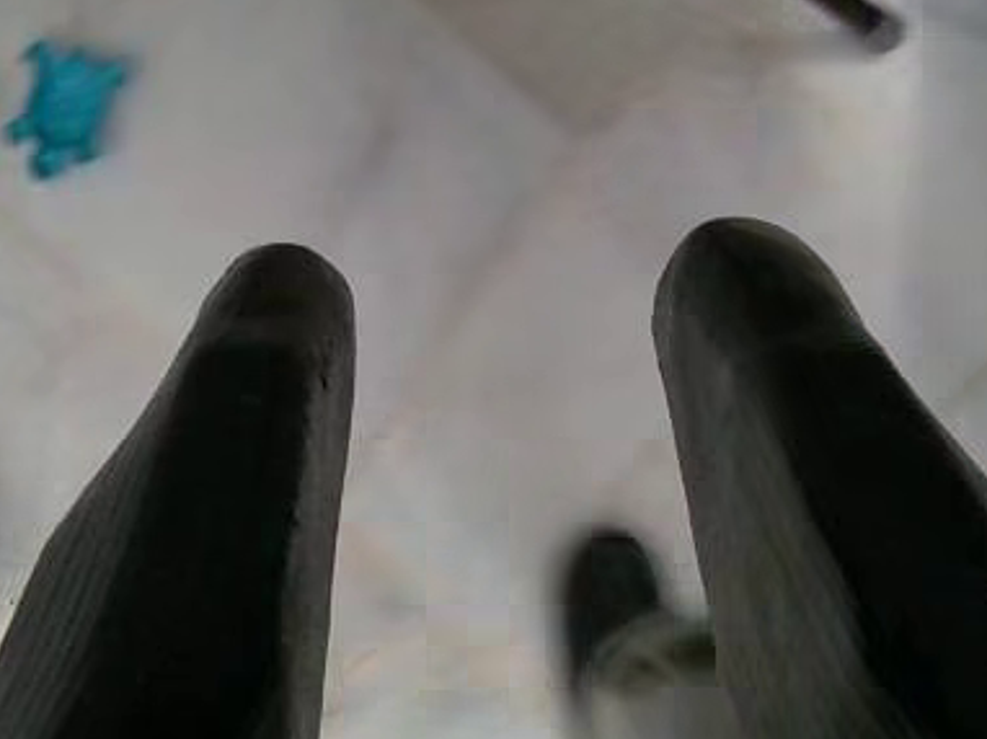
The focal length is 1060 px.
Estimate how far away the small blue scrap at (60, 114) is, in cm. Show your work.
True size ≈ 9.6 cm
Edge pixels: (40, 179), (82, 46)
Apparent size = √((82 - 40)² + (179 - 46)²) = 139 px
Distance = focal length · true size / apparent size = 1060 · 9.6 / 139 = 73.2 cm
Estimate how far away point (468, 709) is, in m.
0.64
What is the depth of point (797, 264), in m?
0.09
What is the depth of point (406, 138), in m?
0.70
